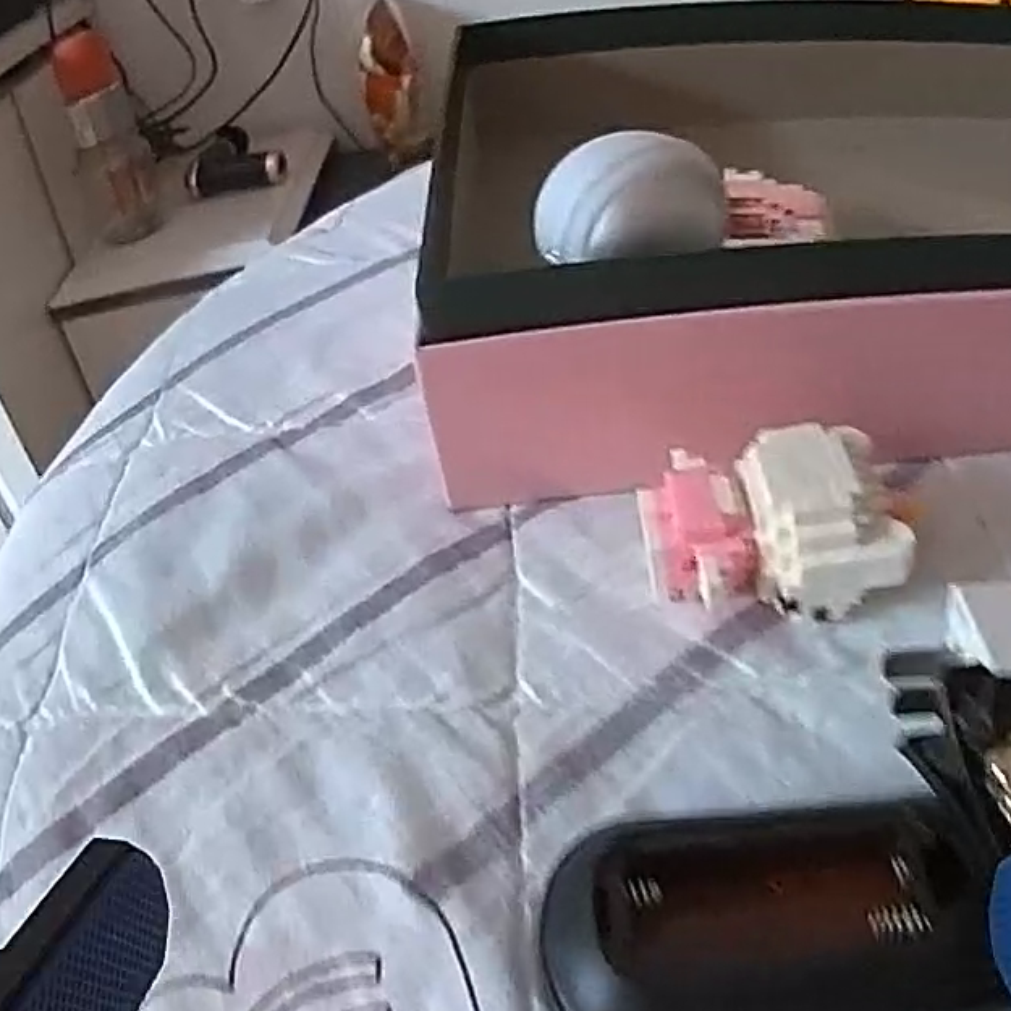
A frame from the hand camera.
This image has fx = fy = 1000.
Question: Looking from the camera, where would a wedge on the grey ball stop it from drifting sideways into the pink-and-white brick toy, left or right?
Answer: right

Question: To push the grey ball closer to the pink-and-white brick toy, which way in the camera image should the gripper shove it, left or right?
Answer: right

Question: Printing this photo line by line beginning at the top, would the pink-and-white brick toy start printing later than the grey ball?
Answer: yes

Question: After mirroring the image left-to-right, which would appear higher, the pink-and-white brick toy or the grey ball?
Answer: the grey ball

